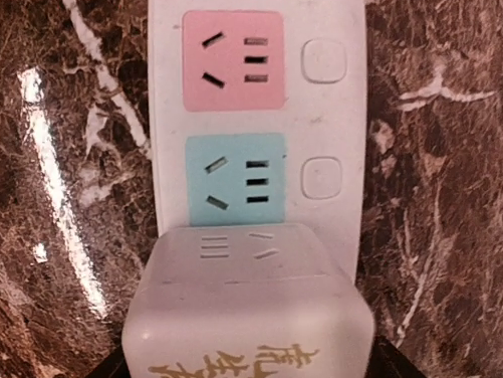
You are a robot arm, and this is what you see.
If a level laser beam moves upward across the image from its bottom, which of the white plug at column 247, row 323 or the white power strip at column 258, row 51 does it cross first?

The white plug

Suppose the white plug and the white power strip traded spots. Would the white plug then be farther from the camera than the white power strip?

Yes

